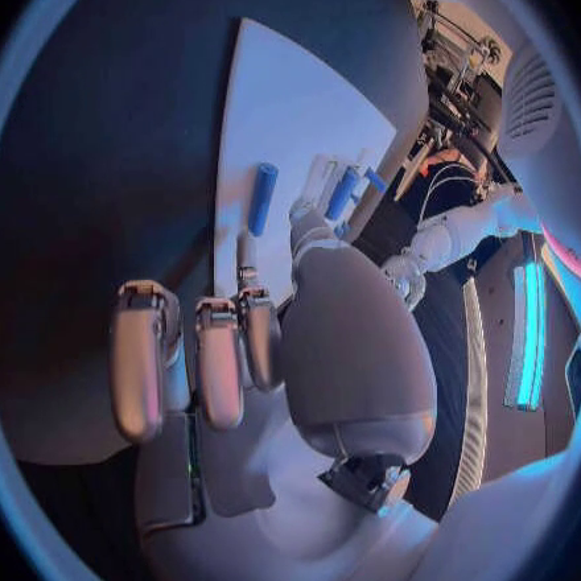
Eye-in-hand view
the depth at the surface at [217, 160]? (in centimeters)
8.8 centimeters.
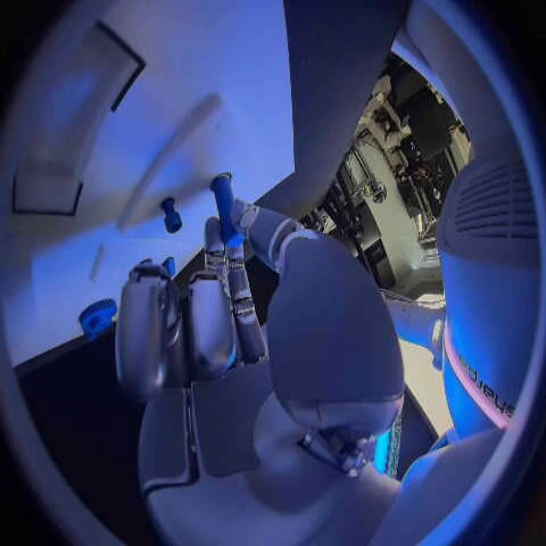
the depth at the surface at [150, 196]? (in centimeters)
8.6 centimeters.
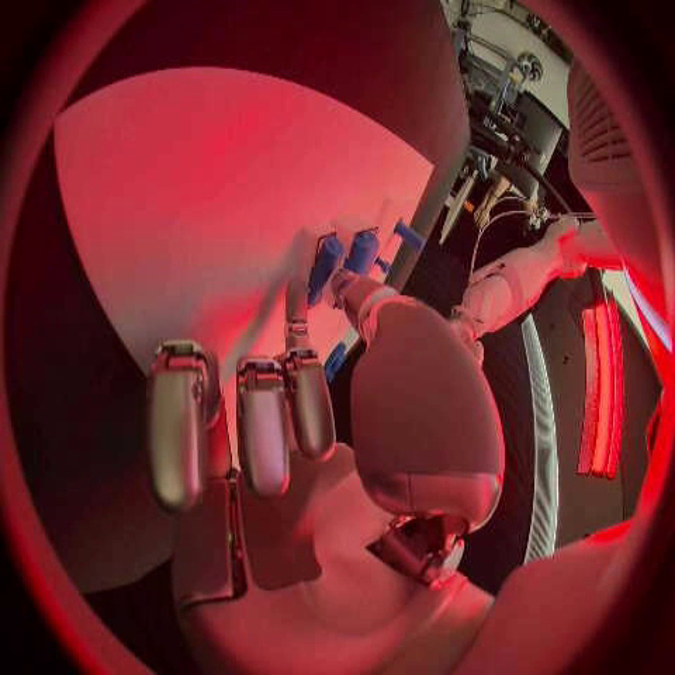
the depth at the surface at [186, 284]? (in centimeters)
6.9 centimeters.
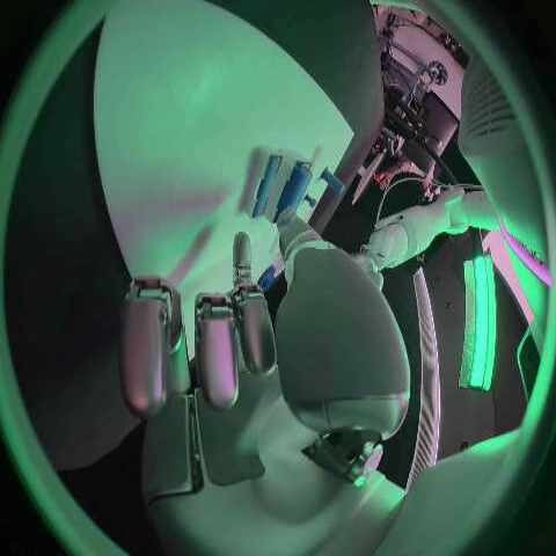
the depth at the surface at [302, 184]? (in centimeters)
14.8 centimeters.
